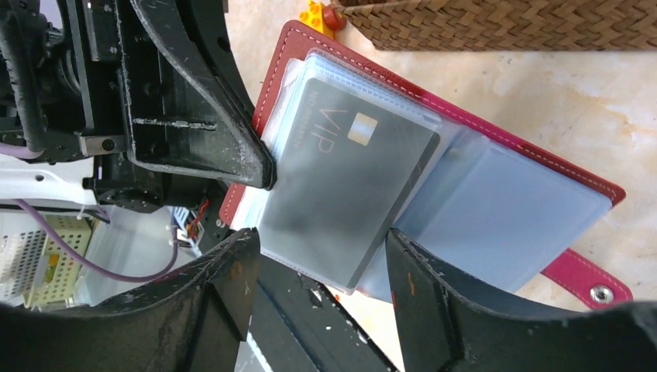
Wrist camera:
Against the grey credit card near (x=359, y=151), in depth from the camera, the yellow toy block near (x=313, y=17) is farther.
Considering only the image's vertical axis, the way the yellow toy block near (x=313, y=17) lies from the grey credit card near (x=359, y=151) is up.
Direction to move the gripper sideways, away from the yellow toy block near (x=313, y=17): right.
